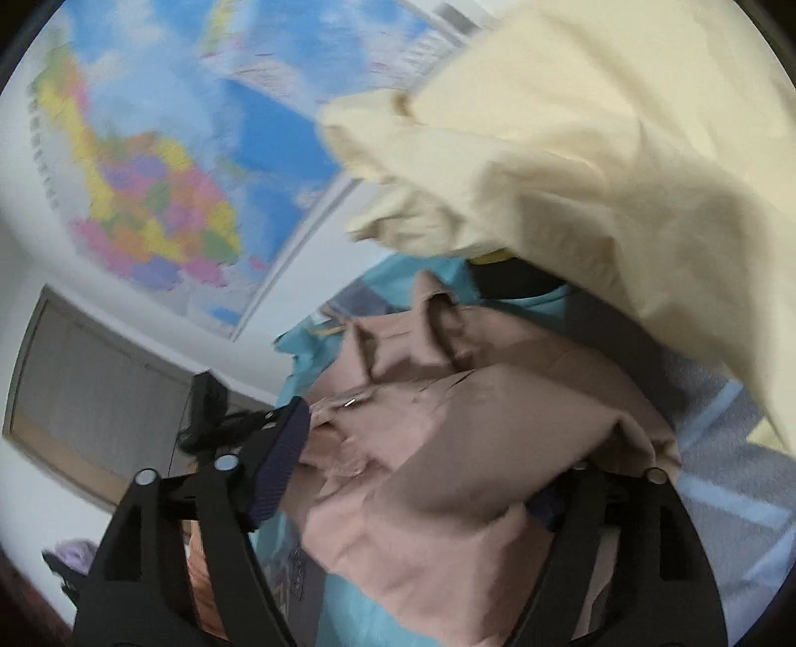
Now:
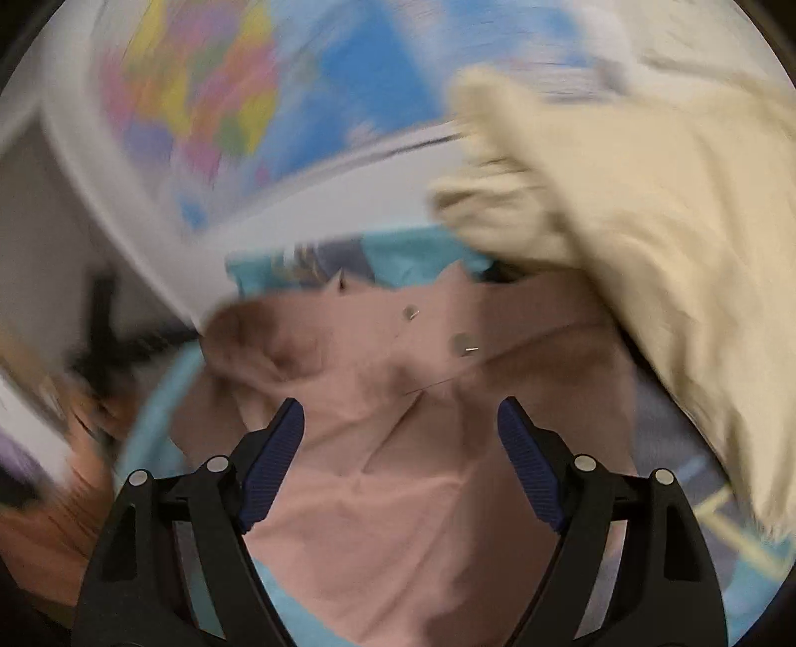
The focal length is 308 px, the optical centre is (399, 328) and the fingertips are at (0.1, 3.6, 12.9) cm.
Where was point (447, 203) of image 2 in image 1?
[374, 234]
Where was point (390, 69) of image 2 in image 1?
[294, 135]
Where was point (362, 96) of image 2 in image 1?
[287, 170]
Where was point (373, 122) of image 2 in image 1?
[307, 186]
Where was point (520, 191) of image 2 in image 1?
[410, 199]
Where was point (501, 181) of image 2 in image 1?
[391, 200]
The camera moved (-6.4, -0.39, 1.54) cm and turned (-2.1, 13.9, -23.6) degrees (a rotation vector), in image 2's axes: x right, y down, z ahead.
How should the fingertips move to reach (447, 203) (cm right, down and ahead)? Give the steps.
Match in image 1: (374, 234)
Lens distortion: small
With the camera's turn undone = (374, 234) rotated by (2.1, -13.9, 23.6) degrees = (342, 200)
Disparity in x = 342 - 447 = -105 px
Pixels from centre = 342 - 399 = -57 px
Depth = (focal length * move right - pixels from centre * move ahead) / disparity = (308 * (-6.4) - (-57) * 1.54) / (-105) = (-1971.2 - (-87.78)) / (-105) = -1883.42 / (-105) = 17.9 cm
Right of the camera: about 3.0 cm
Down from the camera: about -7.8 cm
From the fingertips = (right, down, depth) - fingertips = (3.0, -7.8, 17.9) - (0.1, 3.6, 12.9) = (2.9, -11.4, 5.0) cm
Would closing now pinch that exact spot? no
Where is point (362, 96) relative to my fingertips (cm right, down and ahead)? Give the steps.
Match in image 1: (287, 170)
Lens distortion: large, but it mostly cancels out here
With the camera's turn undone = (287, 170) rotated by (2.1, -13.9, 23.6) degrees = (280, 87)
Disparity in x = 280 - 362 = -82 px
Pixels from centre = 280 - 399 = -119 px
Depth = (focal length * move right - pixels from centre * move ahead) / disparity = (308 * (-6.4) - (-119) * 1.54) / (-82) = (-1971.2 - (-183.26)) / (-82) = -1787.94 / (-82) = 21.8 cm
Right of the camera: about -3.3 cm
Down from the camera: about -20.9 cm
From the fingertips = (right, down, depth) - fingertips = (-3.3, -20.9, 21.8) - (0.1, 3.6, 12.9) = (-3.4, -24.5, 8.9) cm
Would closing now pinch that exact spot? no
